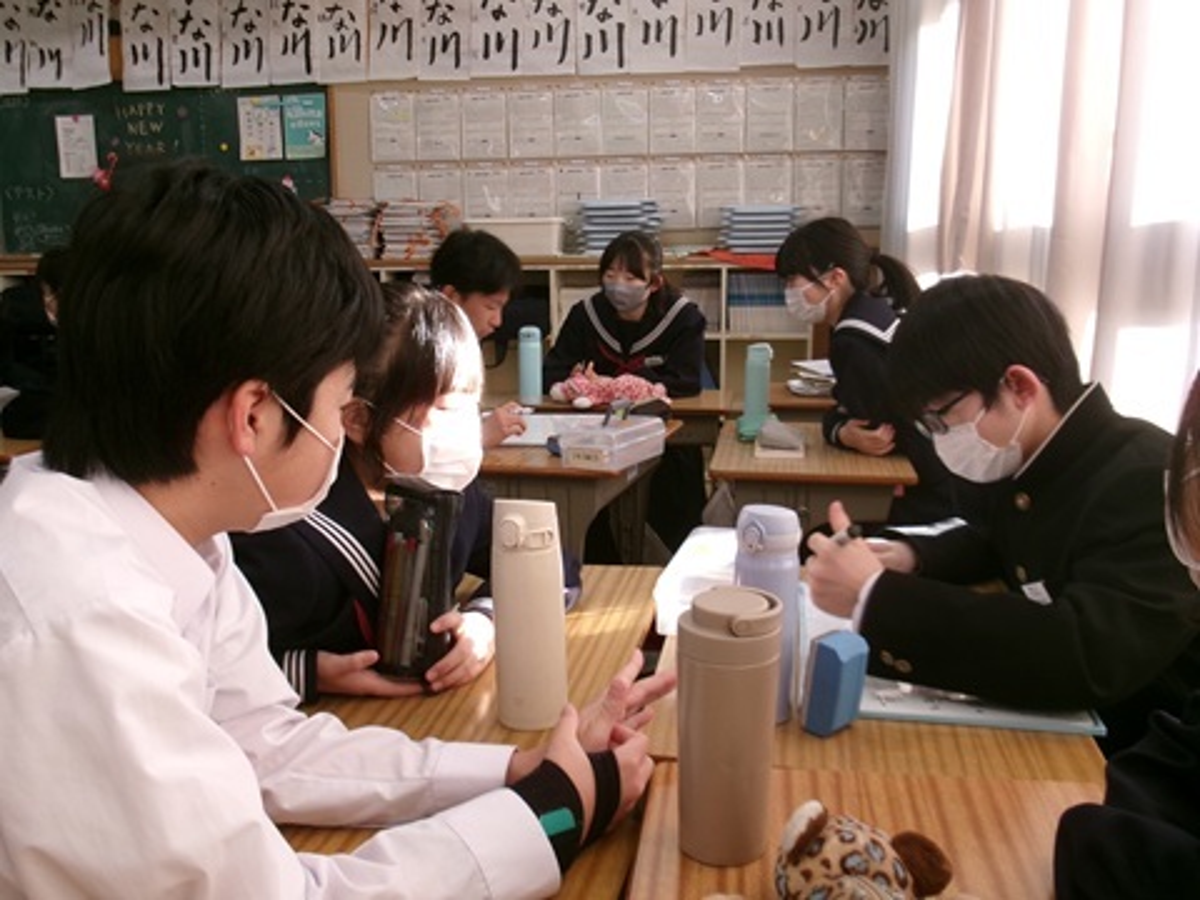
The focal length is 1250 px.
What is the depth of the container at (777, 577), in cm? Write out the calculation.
Edge pixels: (778, 506), (778, 722)
Actual span ≈ 21.2 cm
Apparent span = 722 − 506 = 216 px
Depth = focal length × actual span ÷ apparent span = 1250 × 21.2 ÷ 216 = 122.7 cm
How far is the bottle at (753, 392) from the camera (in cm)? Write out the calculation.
Edge pixels: (763, 342), (751, 441)
Actual span ≈ 22.4 cm
Apparent span = √((763 − 751)² + (441 − 342)²) = 100 px
Depth = focal length × actual span ÷ apparent span = 1250 × 22.4 ÷ 100 = 280.0 cm
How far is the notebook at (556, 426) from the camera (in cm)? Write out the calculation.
Edge pixels: (504, 442), (603, 416)
Actual span ≈ 23.6 cm
Apparent span = √((603 − 504)² + (442 − 416)²) = 102 px
Depth = focal length × actual span ÷ apparent span = 1250 × 23.6 ÷ 102 = 289.2 cm
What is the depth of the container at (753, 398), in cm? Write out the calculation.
Edge pixels: (763, 342), (751, 441)
Actual span ≈ 22.4 cm
Apparent span = √((763 − 751)² + (441 − 342)²) = 100 px
Depth = focal length × actual span ÷ apparent span = 1250 × 22.4 ÷ 100 = 280.0 cm
